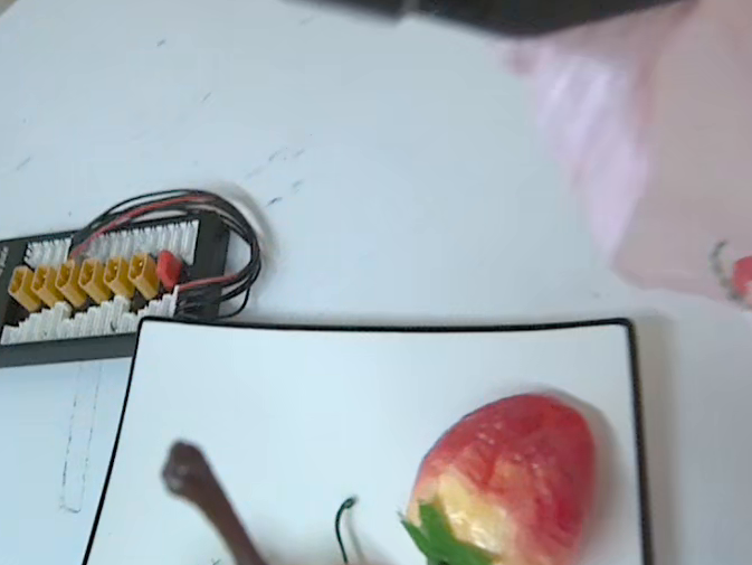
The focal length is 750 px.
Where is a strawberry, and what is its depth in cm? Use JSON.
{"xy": [504, 488], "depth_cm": 24.1}
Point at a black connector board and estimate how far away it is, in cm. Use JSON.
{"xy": [79, 326], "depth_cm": 37.4}
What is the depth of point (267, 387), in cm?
33.0
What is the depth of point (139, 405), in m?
0.34
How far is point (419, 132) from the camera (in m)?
0.39
